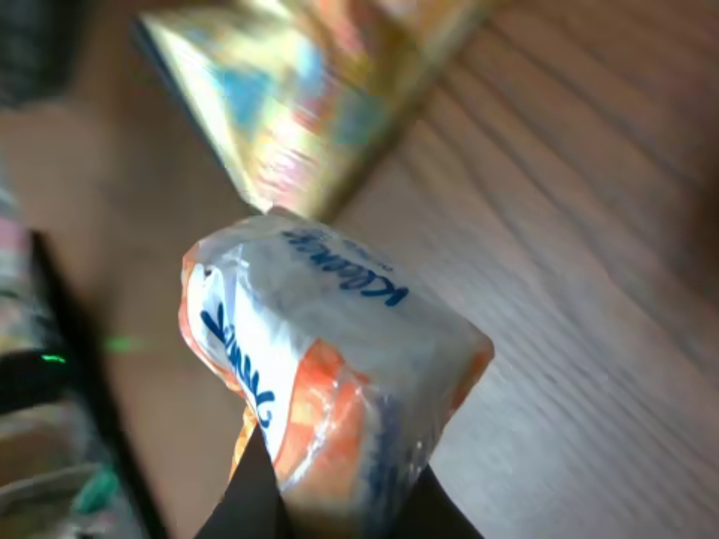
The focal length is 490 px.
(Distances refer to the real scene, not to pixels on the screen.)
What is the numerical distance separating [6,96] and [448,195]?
45.0 centimetres

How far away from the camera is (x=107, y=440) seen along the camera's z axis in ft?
1.494

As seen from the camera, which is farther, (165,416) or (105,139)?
(105,139)

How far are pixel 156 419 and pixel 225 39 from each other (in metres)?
0.324

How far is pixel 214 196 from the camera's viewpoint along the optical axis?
313 mm

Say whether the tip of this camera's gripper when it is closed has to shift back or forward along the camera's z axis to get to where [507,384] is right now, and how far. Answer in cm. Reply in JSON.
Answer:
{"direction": "forward", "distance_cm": 9.8}

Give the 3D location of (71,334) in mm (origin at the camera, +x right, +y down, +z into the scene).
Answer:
(-322, 73, 515)

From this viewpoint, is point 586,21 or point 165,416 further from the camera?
point 165,416

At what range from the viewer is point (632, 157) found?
0.157 meters

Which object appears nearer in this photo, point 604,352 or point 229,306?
point 229,306

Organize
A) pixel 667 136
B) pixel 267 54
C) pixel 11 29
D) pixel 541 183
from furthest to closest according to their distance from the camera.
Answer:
pixel 11 29, pixel 267 54, pixel 541 183, pixel 667 136

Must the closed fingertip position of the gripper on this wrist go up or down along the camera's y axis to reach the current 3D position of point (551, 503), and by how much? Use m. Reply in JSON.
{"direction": "down", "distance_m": 0.052}

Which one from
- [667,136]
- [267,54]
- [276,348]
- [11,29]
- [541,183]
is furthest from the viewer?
[11,29]

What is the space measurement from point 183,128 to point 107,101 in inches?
5.49

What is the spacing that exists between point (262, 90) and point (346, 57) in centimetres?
6.3

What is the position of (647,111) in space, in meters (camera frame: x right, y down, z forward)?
(0.087, -0.048, 0.154)

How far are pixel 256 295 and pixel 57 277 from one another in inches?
23.36

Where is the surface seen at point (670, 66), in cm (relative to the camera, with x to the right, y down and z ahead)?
(9.0, -5.9, 14.9)

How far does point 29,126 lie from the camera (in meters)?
0.582

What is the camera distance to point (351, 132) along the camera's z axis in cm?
19.6

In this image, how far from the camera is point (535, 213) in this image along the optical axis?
0.586 ft

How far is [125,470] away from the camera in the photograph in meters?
0.446

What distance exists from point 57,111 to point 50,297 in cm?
21.0

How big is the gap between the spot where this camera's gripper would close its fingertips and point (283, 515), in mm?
34

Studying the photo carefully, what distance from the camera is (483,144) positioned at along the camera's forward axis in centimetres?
18.9

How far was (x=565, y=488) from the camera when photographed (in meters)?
0.181

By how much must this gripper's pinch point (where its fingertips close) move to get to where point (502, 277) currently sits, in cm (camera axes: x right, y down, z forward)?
(6.2, -3.1, 9.4)
